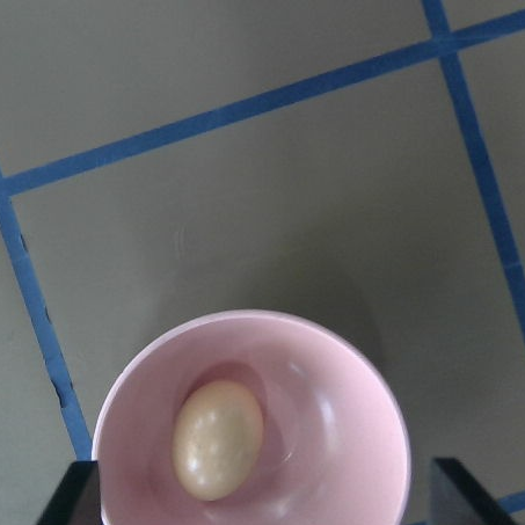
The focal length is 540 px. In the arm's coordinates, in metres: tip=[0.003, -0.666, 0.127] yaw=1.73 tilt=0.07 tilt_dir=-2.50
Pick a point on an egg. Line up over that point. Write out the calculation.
Egg: pixel (219, 423)
Where the gripper would land: (251, 385)
Offset right in the image ≈ -0.016 m
Offset up in the image ≈ -0.015 m
Image right, in the arm's axes = (cos(yaw), sin(yaw)) = (cos(1.73), sin(1.73)) = (-0.159, 0.987)
Image up, in the arm's axes = (-sin(yaw), cos(yaw)) = (-0.987, -0.159)
Move = offset right × image right + offset up × image up = -0.016 × (-0.159, 0.987) + (-0.015) × (-0.987, -0.159) = (0.017, -0.013) m
Target = tip + move = (0.003, -0.666) + (0.017, -0.013) = (0.020, -0.679) m
Distance to move = √(0.017² + (-0.013)²) = 0.021 m
Lined up to begin with (within 0.02 m)? 0.021 ≥ 0.02, so no
